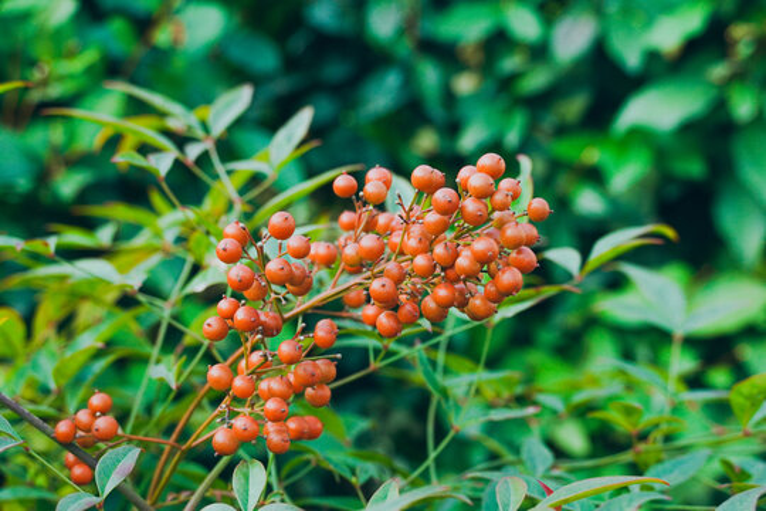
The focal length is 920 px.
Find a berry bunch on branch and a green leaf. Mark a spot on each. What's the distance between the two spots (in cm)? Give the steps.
Berry bunch on branch: at (365, 278), depth ≈ 24.0 cm
Green leaf: at (119, 127), depth ≈ 29.3 cm
Difference across the image ≈ 9.2 cm
Depth difference = 29.3 − 24.0 = 5.3 cm
Straight-line distance = √(difference across the image² + depth difference²) = √(9.2² + 5.3²) = 10.6 cm
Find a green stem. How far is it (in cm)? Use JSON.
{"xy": [158, 342], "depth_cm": 28.4}
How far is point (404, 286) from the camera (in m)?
0.239
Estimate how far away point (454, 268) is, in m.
0.233
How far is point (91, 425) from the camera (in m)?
0.242
